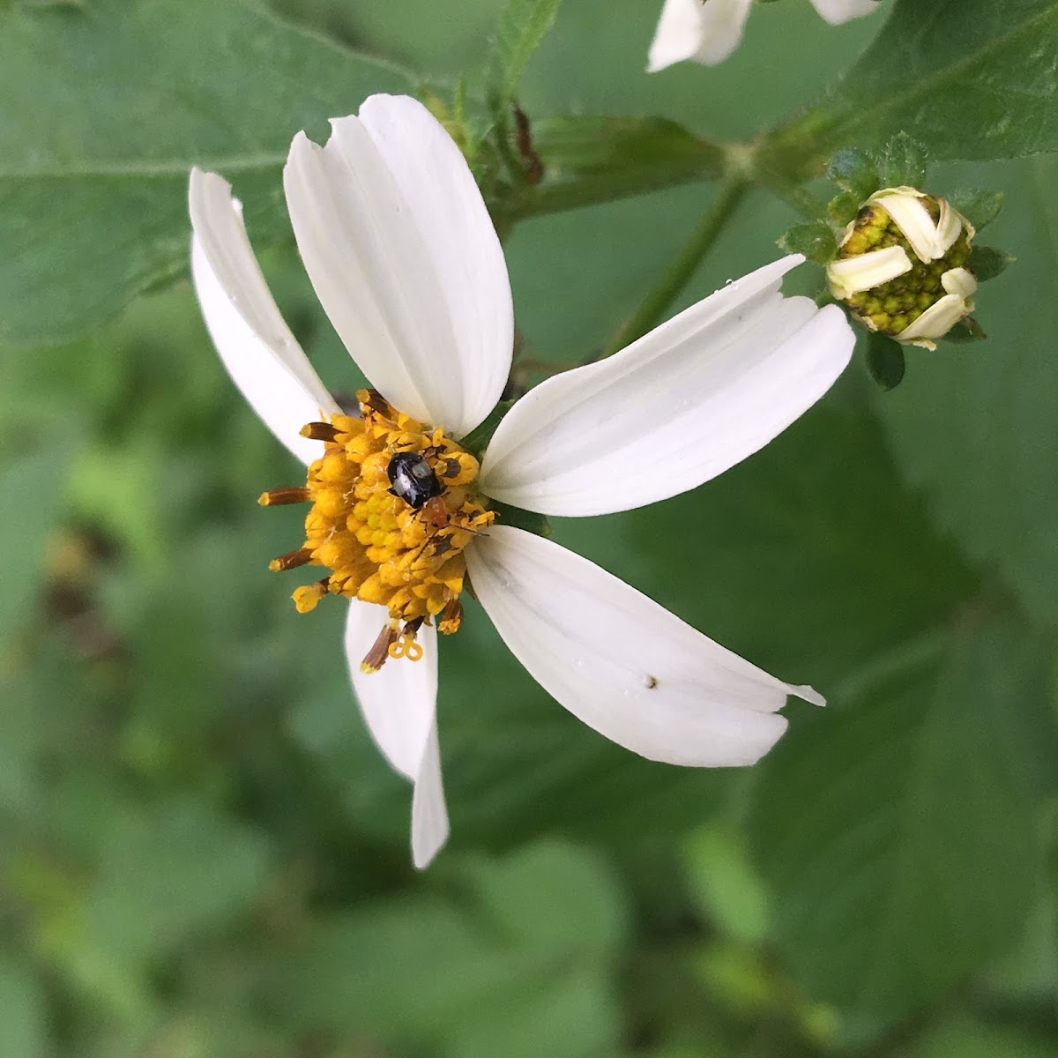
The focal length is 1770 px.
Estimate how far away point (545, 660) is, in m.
0.069
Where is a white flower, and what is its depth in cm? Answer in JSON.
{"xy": [533, 460], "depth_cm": 6.9}
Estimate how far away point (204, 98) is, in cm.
8.2
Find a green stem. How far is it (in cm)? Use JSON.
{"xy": [679, 265], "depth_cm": 7.8}
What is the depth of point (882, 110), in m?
0.072
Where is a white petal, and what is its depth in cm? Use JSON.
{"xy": [671, 404], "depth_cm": 6.4}
